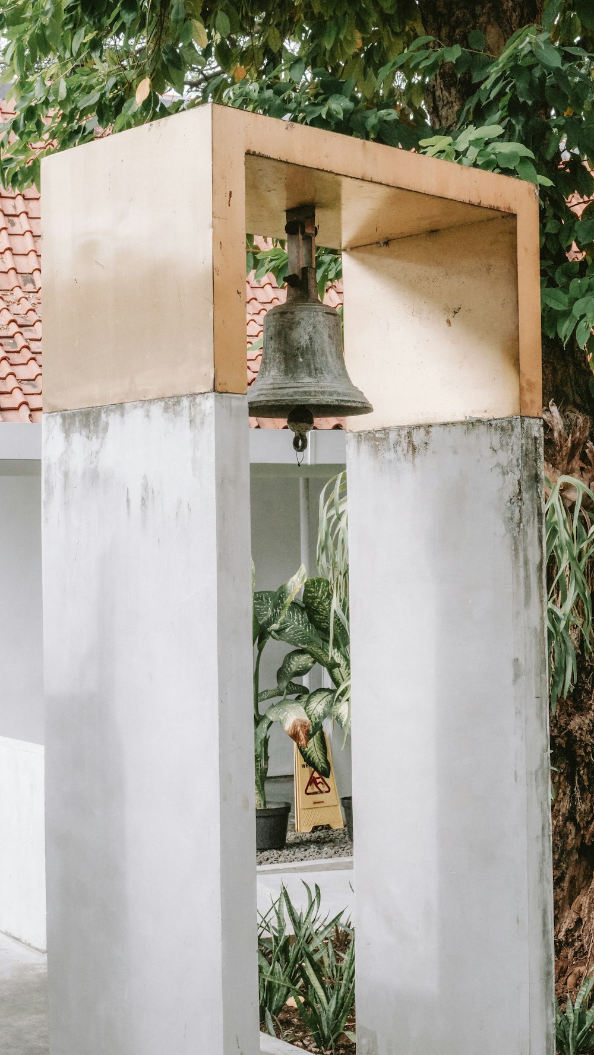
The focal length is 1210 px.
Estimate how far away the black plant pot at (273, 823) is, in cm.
756.6
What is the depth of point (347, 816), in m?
8.062
